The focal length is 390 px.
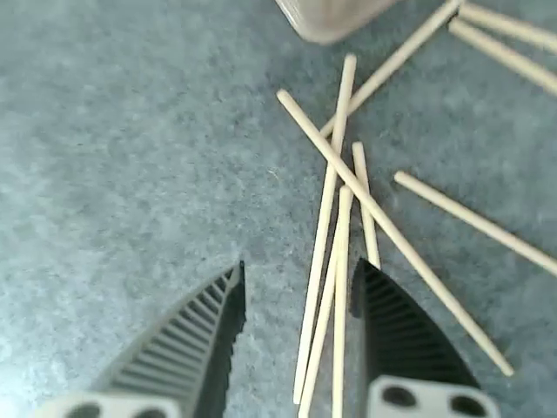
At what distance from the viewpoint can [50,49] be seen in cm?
22.1

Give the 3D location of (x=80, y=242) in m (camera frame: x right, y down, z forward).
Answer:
(-0.115, 0.019, 0.231)

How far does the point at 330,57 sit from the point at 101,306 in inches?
7.57

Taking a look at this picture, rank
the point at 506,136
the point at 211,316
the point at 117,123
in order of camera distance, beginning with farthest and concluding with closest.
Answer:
1. the point at 117,123
2. the point at 506,136
3. the point at 211,316

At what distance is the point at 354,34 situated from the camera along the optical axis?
202 millimetres

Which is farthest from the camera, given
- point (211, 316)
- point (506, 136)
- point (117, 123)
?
point (117, 123)

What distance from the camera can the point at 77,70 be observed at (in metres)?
0.22

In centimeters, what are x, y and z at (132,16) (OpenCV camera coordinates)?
(-7.8, -10.5, 21.4)

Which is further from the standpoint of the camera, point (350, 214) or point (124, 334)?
point (124, 334)

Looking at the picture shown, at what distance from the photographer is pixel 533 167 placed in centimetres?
19.9

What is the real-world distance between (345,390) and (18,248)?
0.21 m

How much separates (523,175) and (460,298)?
0.07 m

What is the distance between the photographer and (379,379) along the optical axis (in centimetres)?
7.9

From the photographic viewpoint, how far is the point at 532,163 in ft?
0.65

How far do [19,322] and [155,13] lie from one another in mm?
202

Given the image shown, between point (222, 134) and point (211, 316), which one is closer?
point (211, 316)

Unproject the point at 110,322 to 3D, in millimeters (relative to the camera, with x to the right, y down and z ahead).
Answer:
(-100, 68, 236)

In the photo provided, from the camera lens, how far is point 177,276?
227 mm

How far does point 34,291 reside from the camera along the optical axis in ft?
0.79

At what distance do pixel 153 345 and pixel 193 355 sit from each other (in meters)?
0.01

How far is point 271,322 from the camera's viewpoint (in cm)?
22.4

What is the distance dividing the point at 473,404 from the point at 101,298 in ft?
0.70
